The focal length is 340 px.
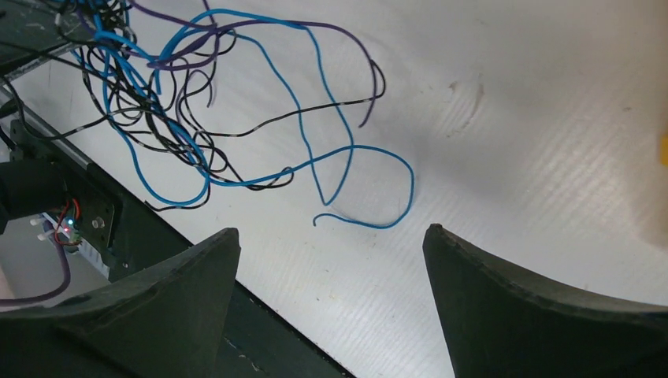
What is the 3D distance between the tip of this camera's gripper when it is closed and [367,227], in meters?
0.103

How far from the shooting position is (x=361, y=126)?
0.763 ft

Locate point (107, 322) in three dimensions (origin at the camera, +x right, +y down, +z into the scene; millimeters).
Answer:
(-41, 25, 63)

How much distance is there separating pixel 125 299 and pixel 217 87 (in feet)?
0.770

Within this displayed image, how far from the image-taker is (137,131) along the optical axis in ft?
1.090

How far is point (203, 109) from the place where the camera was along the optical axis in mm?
289

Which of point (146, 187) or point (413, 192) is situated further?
point (146, 187)

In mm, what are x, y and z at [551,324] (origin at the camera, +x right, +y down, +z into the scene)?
(41, 26, 62)

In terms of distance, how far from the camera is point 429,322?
9.57 inches

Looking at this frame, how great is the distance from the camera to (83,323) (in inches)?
2.24

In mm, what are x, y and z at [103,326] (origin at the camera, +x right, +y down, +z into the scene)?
(-42, 25, 62)

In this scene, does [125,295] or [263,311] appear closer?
[125,295]

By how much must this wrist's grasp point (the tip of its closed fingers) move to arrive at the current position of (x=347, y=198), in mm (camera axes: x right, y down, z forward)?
(14, -11, 99)

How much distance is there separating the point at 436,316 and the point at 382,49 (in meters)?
0.187

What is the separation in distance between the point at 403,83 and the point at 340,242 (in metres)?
0.124

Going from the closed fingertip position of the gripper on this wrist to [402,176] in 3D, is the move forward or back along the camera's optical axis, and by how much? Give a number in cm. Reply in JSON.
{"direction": "forward", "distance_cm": 7.9}

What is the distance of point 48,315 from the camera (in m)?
0.055

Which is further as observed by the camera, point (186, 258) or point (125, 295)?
point (186, 258)

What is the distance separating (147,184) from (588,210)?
36.7 cm

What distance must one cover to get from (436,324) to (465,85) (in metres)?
0.165

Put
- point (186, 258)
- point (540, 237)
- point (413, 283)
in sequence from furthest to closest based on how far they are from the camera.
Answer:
point (413, 283), point (540, 237), point (186, 258)

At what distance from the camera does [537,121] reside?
18.8cm

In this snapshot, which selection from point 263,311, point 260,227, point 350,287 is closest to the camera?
point 350,287

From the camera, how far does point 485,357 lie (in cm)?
9.0

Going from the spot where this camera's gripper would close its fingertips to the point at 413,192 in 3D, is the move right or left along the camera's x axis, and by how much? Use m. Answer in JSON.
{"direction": "right", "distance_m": 0.057}

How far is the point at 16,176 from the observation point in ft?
1.224

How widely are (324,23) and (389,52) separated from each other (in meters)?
0.050
